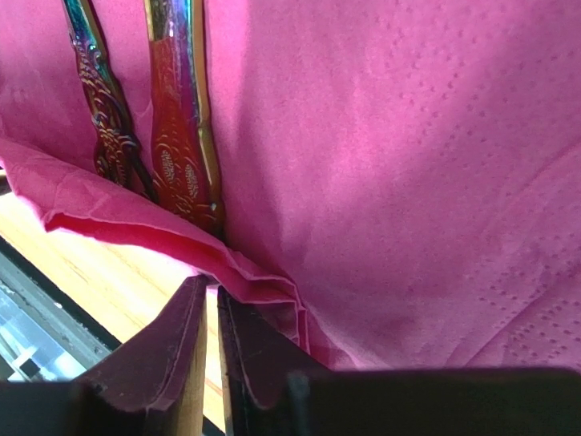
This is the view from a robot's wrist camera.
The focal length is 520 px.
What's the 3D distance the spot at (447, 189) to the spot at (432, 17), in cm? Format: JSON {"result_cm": 2.6}
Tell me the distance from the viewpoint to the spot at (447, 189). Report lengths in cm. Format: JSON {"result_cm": 8.0}
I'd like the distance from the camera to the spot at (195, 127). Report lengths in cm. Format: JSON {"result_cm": 10.3}
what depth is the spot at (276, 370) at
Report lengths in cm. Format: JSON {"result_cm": 8.2}
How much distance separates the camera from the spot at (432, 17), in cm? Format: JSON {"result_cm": 6.4}
